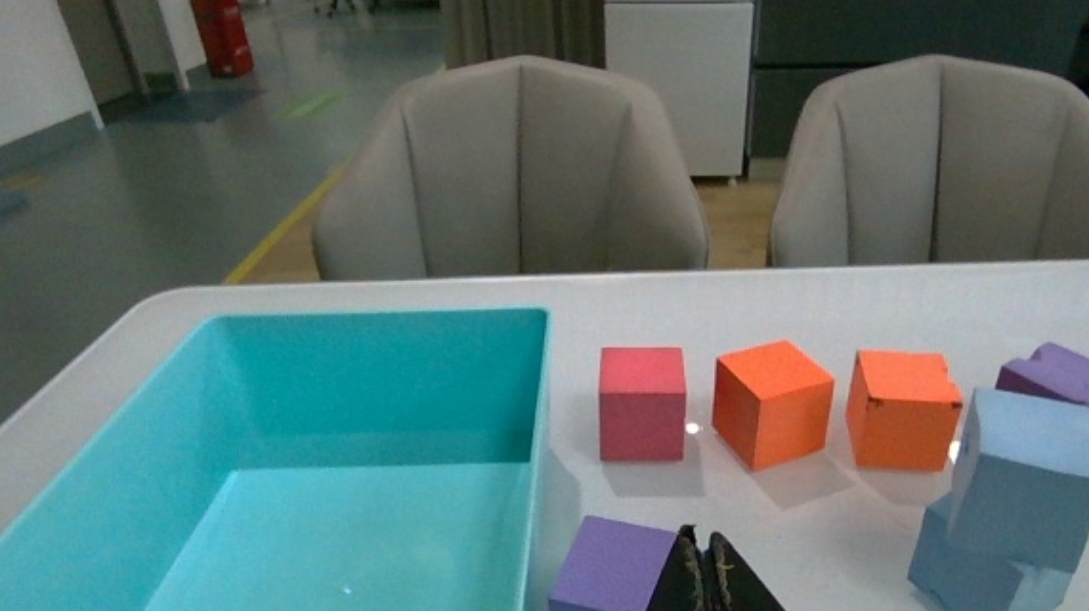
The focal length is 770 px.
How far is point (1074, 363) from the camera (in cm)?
52.3
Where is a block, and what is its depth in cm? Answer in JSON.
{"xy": [770, 388], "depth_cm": 50.1}
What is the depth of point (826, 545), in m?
0.470
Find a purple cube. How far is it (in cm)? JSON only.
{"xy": [1055, 373], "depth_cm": 51.5}
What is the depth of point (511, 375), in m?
0.535
